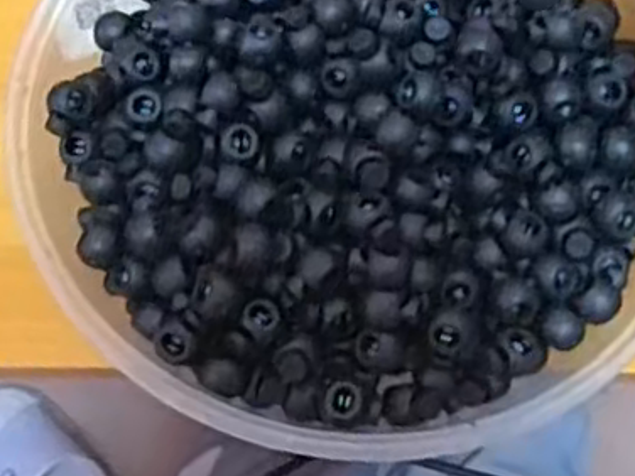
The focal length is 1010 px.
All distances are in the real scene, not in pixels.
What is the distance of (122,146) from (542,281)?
0.146 metres

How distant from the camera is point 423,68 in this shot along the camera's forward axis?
13.10 inches

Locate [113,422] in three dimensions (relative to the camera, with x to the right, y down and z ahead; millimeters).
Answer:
(-166, 149, 832)

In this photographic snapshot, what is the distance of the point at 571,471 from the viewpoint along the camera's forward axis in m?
0.570

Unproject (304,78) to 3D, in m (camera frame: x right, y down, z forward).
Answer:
(-0.004, -0.054, 0.341)

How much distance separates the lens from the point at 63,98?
0.340 metres

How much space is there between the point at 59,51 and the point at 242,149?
102mm

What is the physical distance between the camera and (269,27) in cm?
33.7

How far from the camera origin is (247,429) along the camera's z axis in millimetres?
298

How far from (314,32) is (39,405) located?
0.575 m

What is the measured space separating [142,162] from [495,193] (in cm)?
11.7

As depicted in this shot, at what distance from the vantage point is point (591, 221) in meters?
0.332

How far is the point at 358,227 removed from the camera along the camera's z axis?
1.036ft

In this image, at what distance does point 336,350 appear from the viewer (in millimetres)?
326

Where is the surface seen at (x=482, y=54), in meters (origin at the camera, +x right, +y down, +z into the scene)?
(0.054, -0.060, 0.331)

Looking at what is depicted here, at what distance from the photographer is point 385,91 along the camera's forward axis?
1.089 ft
